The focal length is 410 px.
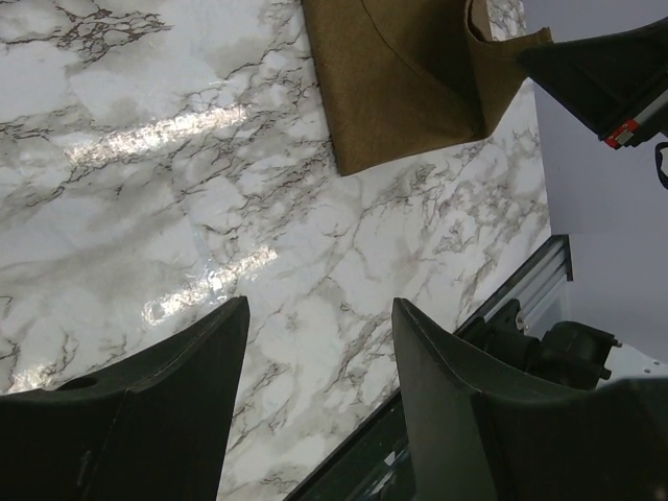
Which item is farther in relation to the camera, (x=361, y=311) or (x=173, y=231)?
(x=361, y=311)

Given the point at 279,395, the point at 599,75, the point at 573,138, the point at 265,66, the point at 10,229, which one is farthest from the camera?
the point at 573,138

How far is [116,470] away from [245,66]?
0.992 ft

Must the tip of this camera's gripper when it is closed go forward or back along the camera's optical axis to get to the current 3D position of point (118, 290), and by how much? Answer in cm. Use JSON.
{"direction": "forward", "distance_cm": 10.8}

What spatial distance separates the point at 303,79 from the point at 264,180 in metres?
0.095

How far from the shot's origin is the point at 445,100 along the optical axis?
0.453 m

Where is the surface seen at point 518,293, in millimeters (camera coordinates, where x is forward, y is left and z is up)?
(630, -281, -59)

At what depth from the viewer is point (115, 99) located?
0.249m

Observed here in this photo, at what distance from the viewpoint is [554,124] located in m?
0.656

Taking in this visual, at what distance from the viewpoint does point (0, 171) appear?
215 millimetres

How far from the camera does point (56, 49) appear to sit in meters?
0.228

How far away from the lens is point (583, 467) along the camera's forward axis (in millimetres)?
41

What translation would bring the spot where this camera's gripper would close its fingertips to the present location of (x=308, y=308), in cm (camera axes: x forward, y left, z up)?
(21.1, 1.9, -2.8)

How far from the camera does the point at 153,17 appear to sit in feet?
0.856

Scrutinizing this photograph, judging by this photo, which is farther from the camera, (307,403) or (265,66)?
(307,403)

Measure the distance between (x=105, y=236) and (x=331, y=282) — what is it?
0.190 m

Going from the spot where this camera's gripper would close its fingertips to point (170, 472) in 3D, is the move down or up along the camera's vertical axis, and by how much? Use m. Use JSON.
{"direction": "down", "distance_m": 0.025}

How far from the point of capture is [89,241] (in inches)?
9.62

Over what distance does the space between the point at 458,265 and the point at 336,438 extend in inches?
10.16

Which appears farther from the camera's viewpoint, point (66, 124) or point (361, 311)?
point (361, 311)

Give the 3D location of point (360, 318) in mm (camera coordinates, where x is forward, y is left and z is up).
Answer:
(405, -24, -63)

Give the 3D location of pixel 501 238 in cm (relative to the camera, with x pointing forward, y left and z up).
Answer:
(58.8, -23.8, 2.5)

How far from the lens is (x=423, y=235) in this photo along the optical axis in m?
0.465

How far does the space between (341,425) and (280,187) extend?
0.772 ft

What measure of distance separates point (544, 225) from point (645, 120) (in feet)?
1.492

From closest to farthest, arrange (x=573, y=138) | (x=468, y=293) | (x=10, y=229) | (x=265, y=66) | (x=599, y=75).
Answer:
(x=10, y=229) → (x=599, y=75) → (x=265, y=66) → (x=468, y=293) → (x=573, y=138)

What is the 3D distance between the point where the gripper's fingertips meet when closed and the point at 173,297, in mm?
169
